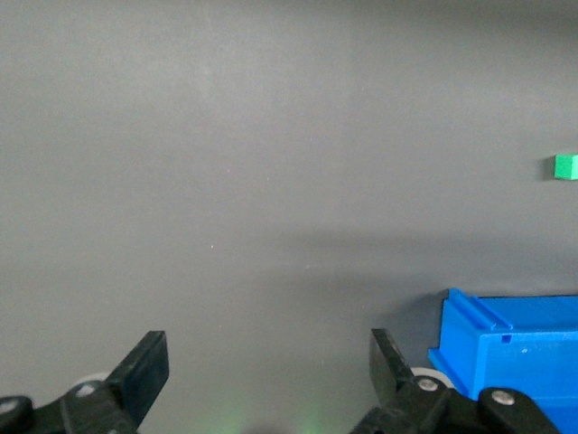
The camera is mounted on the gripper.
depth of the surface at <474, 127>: 53.8 centimeters.
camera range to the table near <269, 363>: 61.7 centimeters.
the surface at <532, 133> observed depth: 54.3 centimeters.
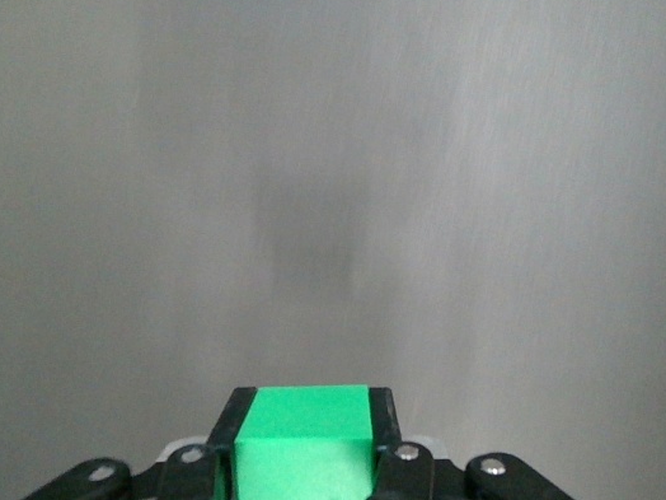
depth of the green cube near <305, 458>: 11.7 centimeters.
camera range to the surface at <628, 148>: 20.5 centimeters.
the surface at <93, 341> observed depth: 24.1 centimeters.
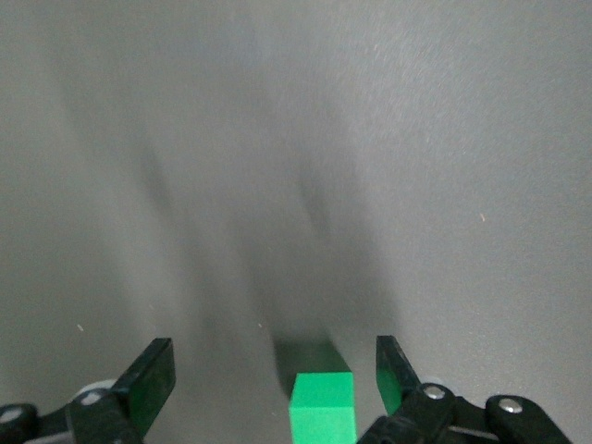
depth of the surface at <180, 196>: 21.5 centimeters.
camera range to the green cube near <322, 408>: 19.3 centimeters.
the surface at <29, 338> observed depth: 24.1 centimeters.
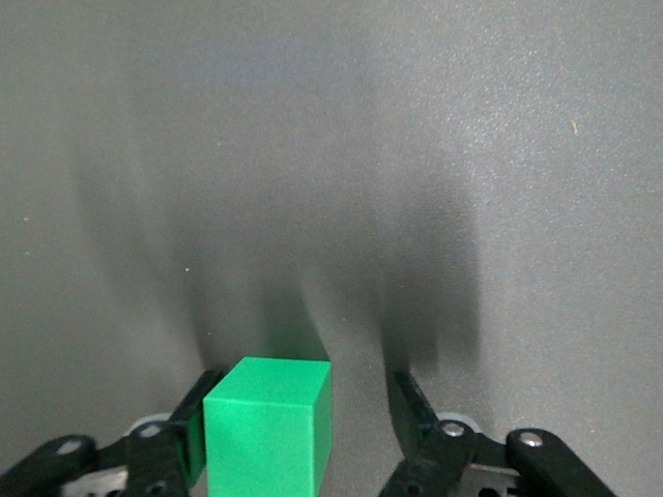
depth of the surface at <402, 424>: 13.7 centimeters.
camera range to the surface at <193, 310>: 15.5 centimeters.
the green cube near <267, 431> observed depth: 12.1 centimeters.
